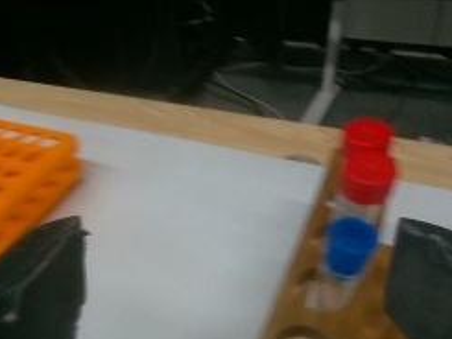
the blue cap at (351, 238) breadth: 14 millimetres
max dimension of the blue cap at (351, 238): 21 millimetres
line length the blue cap at (351, 238) to the orange rack at (17, 164): 277 millimetres
